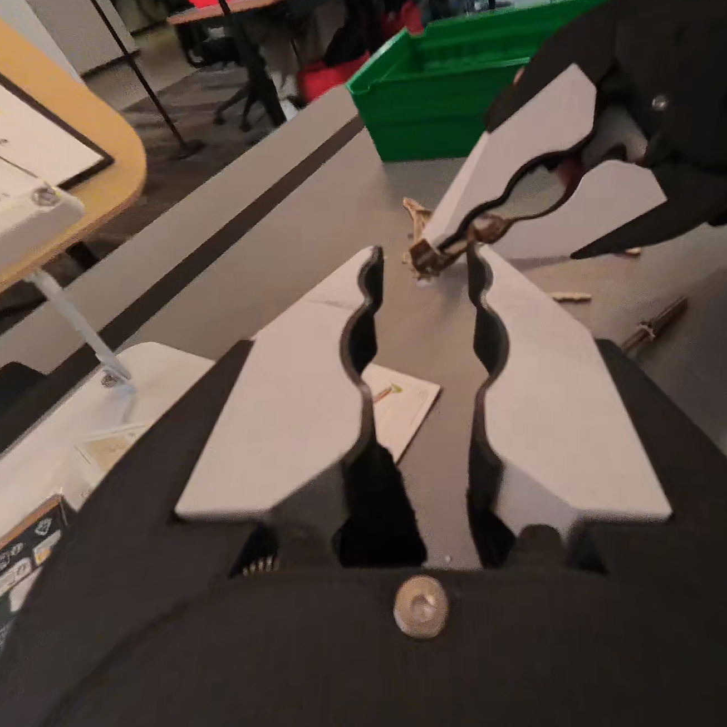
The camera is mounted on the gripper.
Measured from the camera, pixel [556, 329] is 91 millimeters away.
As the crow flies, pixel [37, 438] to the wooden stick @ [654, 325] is 468 millimeters.
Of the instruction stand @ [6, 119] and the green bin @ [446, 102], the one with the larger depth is the green bin.
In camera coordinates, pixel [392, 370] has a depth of 328 millimeters.
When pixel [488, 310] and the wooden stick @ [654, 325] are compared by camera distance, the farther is the wooden stick @ [654, 325].
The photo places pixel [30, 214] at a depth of 243 millimeters.
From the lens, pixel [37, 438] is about 410 millimeters away.
